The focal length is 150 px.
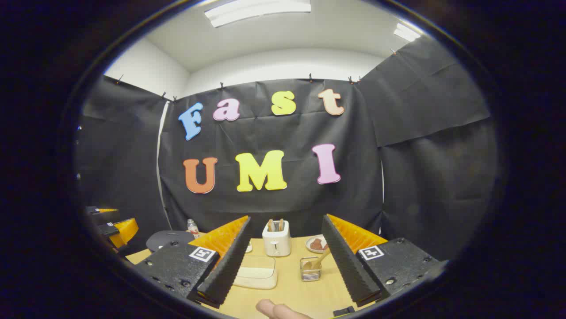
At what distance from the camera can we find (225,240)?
9.5 centimetres

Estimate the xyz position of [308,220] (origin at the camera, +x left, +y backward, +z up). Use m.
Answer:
(-0.172, -0.892, -0.453)

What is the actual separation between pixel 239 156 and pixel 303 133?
1.655 feet

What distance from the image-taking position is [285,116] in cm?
105.2

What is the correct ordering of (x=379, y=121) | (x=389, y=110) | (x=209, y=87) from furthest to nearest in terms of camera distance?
1. (x=209, y=87)
2. (x=379, y=121)
3. (x=389, y=110)

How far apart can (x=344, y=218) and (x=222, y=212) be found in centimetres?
87.8

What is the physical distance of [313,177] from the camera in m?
0.942

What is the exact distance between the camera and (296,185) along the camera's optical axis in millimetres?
938

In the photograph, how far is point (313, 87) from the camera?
1.127 meters

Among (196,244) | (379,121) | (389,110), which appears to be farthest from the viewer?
(379,121)

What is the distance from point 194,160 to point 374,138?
1.425m

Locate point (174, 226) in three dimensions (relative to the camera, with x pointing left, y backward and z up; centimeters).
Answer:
(84.7, -73.9, -56.1)

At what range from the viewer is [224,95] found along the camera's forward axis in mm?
1043

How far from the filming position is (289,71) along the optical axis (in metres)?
1.241

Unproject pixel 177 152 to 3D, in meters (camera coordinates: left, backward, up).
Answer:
(0.856, -0.907, 0.095)

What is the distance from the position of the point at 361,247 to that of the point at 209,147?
1.089 meters

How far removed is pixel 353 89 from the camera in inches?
43.43

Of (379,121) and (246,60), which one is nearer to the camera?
(379,121)

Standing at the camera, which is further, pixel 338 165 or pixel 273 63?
pixel 273 63

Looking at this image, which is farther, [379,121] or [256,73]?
[256,73]

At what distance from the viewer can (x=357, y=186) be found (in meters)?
0.915

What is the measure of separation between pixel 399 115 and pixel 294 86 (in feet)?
3.048

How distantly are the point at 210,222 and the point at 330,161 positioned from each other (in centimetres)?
101.9
